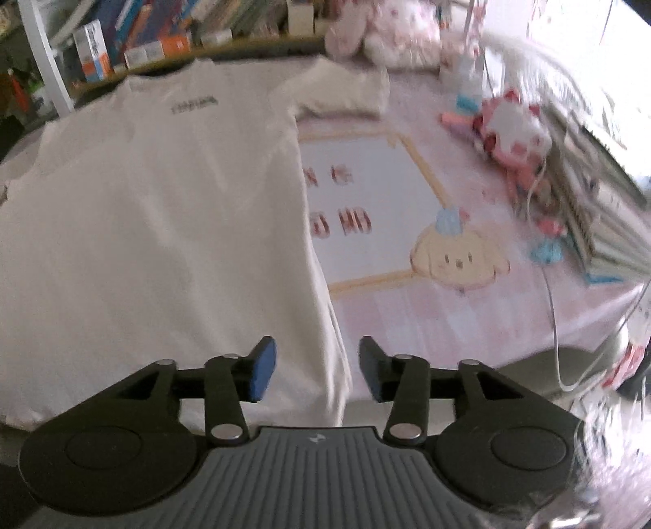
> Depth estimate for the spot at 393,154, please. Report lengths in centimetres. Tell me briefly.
Looks like 32.1 cm.
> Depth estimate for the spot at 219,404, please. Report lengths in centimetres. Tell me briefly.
Looks like 6.7 cm.
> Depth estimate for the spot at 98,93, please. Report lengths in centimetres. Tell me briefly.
Looks like 48.0 cm.
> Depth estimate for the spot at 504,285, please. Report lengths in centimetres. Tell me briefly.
Looks like 23.5 cm.
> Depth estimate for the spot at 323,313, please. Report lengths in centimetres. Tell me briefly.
Looks like 20.4 cm.
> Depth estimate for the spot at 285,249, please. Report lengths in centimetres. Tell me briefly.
Looks like 24.3 cm.
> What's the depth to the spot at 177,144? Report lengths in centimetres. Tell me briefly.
Around 32.9 cm.
